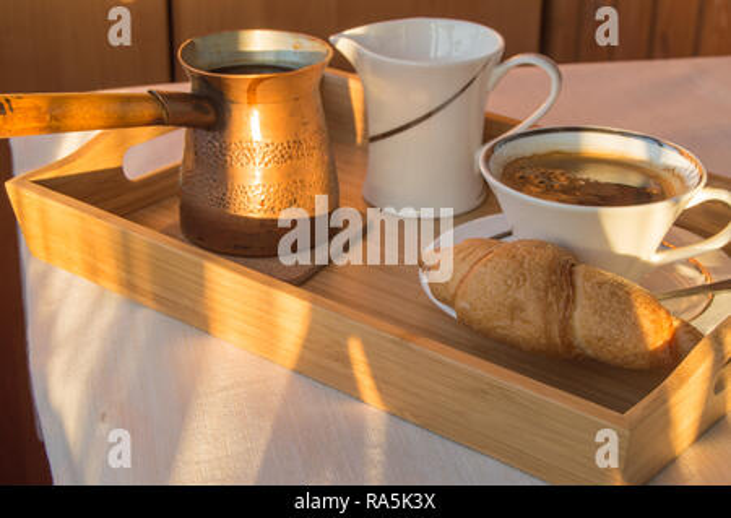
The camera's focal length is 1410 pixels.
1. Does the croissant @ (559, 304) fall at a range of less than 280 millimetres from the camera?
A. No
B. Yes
A.
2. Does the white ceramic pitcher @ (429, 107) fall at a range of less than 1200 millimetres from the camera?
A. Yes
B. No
A.
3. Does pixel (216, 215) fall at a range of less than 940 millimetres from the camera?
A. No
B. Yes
B.
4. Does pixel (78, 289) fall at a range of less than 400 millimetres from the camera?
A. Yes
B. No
B.
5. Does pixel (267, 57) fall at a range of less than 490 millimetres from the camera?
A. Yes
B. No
B.
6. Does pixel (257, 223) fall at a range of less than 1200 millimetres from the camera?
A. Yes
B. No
A.
